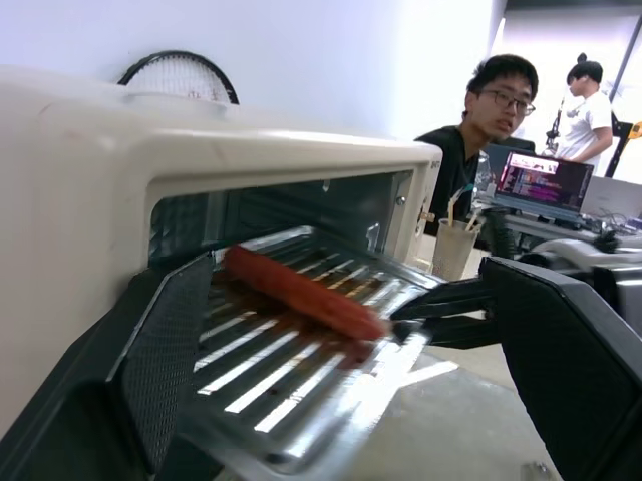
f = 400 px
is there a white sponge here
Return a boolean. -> false
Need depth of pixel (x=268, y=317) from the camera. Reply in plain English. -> Depth: 21.8 centimeters.
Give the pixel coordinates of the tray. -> (x=302, y=371)
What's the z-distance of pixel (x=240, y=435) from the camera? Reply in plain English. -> I'd estimate 13.4 centimeters.
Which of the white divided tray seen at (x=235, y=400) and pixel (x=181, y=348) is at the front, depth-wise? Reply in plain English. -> This image doesn't seem to have a white divided tray in it.
